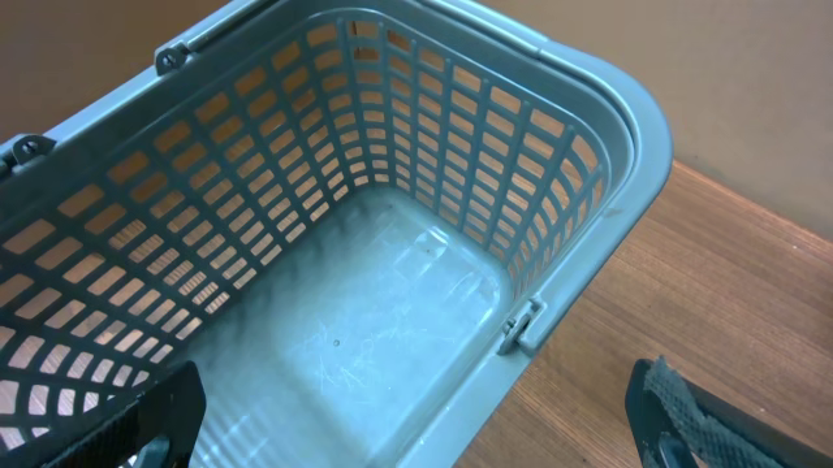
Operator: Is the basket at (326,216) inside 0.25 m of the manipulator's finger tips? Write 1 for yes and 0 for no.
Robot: 0
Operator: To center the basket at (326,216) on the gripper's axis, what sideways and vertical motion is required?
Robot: 0.107 m left / 0.126 m down
